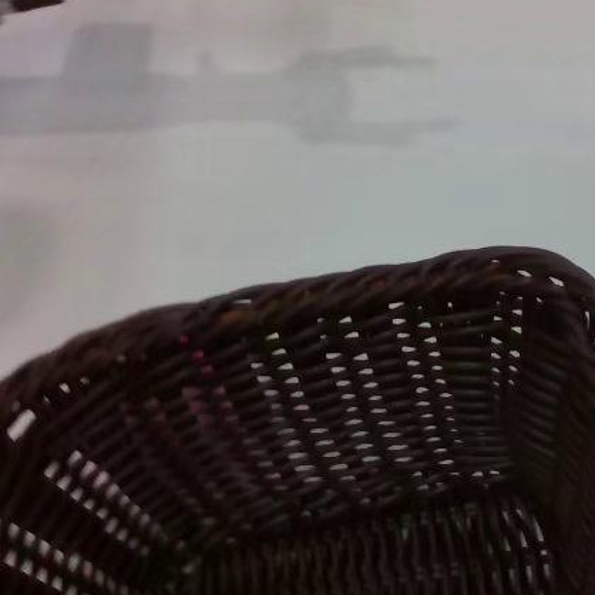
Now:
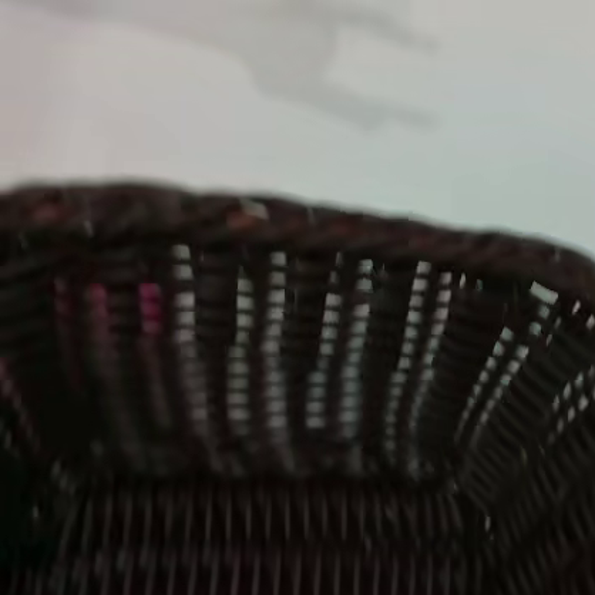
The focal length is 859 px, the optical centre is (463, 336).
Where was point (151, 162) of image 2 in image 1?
[219, 250]
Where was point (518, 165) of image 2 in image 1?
[534, 182]
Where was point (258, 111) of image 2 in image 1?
[299, 186]
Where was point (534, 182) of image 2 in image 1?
[550, 195]
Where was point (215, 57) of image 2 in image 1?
[256, 147]
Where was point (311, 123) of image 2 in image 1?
[345, 185]
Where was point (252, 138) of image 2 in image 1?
[299, 210]
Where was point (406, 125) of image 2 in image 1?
[428, 169]
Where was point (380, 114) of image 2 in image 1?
[404, 164]
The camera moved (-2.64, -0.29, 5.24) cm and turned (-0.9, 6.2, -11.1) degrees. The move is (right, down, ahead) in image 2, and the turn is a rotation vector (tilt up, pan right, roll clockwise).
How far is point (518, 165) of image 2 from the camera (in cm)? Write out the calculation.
Same point in image 1: (534, 182)
Lens distortion: small
With the camera's turn undone = (534, 182) rotated by (0.9, -6.2, 11.1) degrees = (471, 176)
Disparity in x = 471 - 518 = -47 px
Pixels from centre = 471 - 463 = 8 px
Depth = (focal length * move right - pixels from centre * move ahead) / disparity = (859 * (-2.64) - 8 * 5.24) / (-47) = (-2267.76 - 41.92) / (-47) = -2309.68 / (-47) = 49.1 cm
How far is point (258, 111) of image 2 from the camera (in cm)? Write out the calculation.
Same point in image 1: (299, 186)
Lens distortion: small
With the camera's turn undone = (299, 186) rotated by (0.9, -6.2, 11.1) degrees = (235, 129)
Disparity in x = 235 - 258 = -23 px
Pixels from centre = 235 - 463 = -228 px
Depth = (focal length * move right - pixels from centre * move ahead) / disparity = (859 * (-2.64) - (-228) * 5.24) / (-23) = (-2267.76 - (-1194.72)) / (-23) = -1073.04 / (-23) = 46.7 cm
